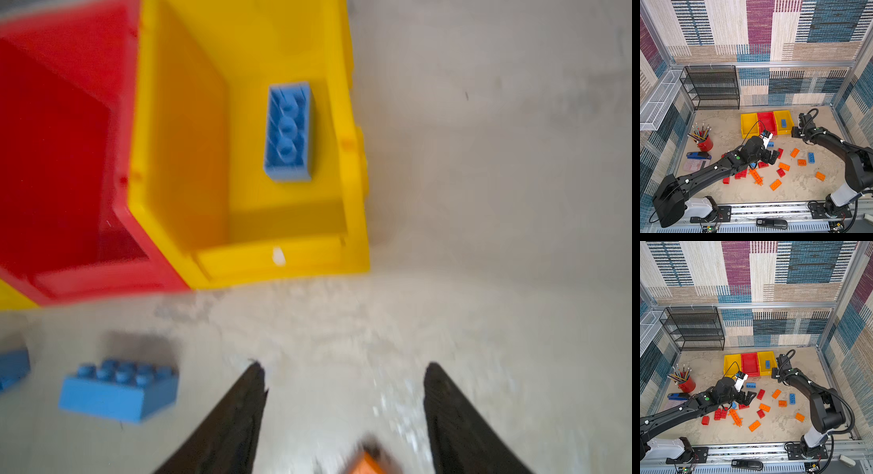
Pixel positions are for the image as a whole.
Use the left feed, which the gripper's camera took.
<question>Should the end effector go left or right so it's aligned with the end yellow container seen at column 277, row 255?</question>
<answer>left</answer>
<question>For alignment with the red container seen at column 50, row 143, is a rightward move of the end effector required? Reply YES or NO.</question>
<answer>NO</answer>
<question>offset fingertips→the studs-up blue brick seen at column 118, row 394, gripper frame, all three axes
Use cm. No need to be exact.</question>
<answer>left 15 / down 8 / forward 5</answer>
<question>In the end effector's frame, where vertically is the red container seen at column 50, row 143 compared with the gripper's line of pointing? Use cm. No need to be exact.</question>
<answer>up 6</answer>
